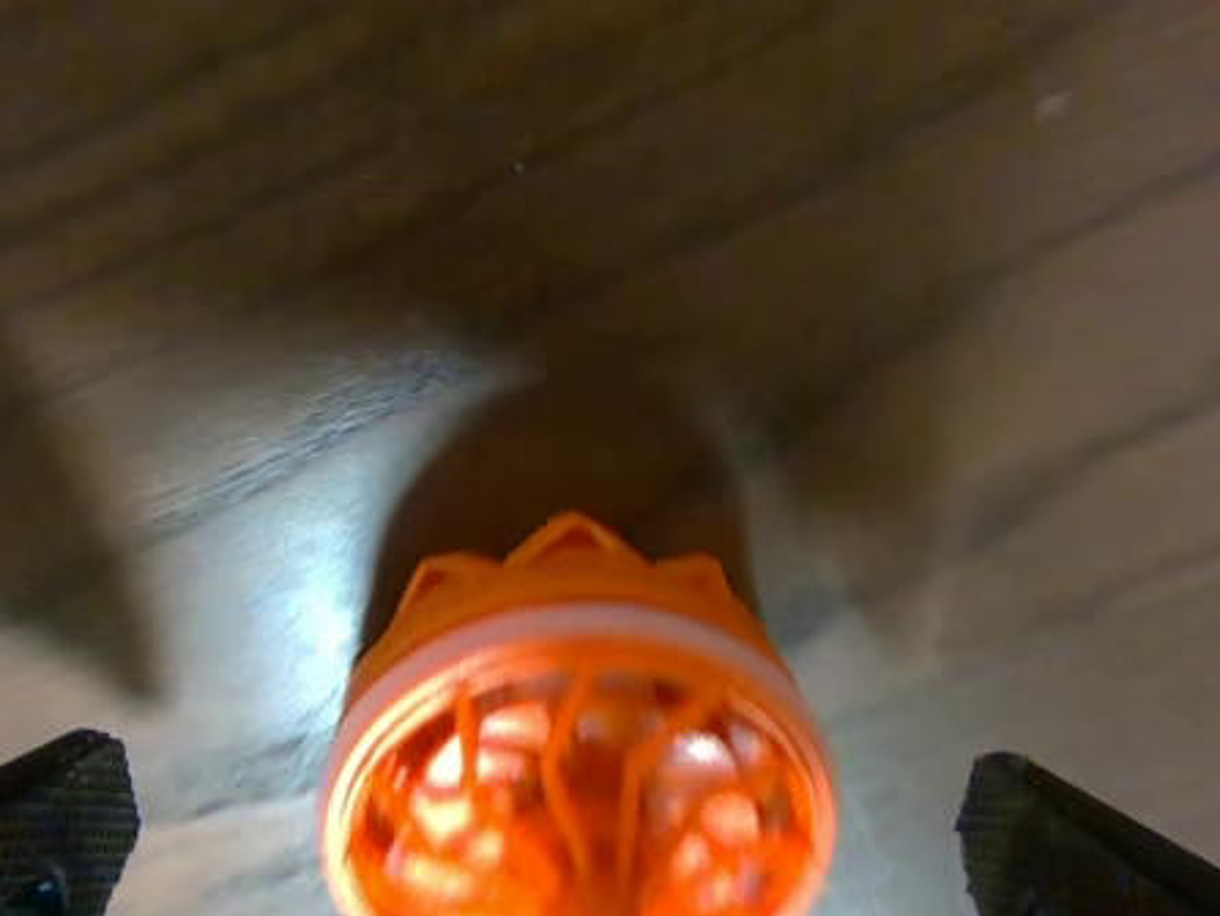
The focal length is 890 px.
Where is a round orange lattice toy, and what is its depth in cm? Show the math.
Location: (581, 802)
Endpoints: (332, 749), (821, 749)
Size in pixels = 821 − 332 = 489 px
Physical size ≈ 4.5 cm
Depth = focal length × physical size / size in pixels = 890 × 4.5 / 489 = 8.2 cm
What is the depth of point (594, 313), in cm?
8.7
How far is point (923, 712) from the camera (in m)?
0.11
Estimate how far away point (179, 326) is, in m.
0.09
